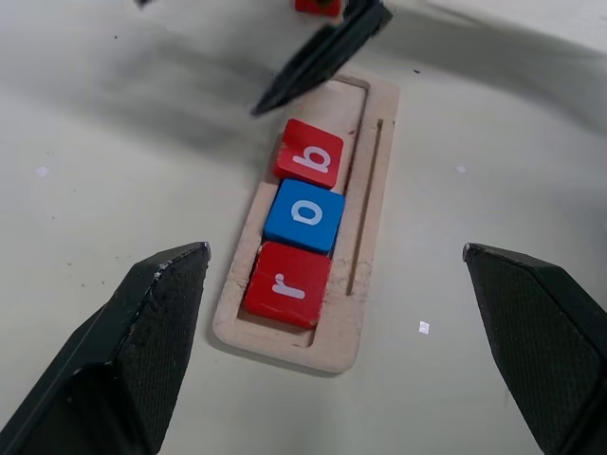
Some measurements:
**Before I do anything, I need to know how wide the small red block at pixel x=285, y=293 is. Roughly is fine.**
About 3 centimetres, judging by the image.

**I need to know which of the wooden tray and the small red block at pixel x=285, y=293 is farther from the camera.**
That's the wooden tray.

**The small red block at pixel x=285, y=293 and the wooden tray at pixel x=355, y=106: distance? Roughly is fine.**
Around 12 centimetres.

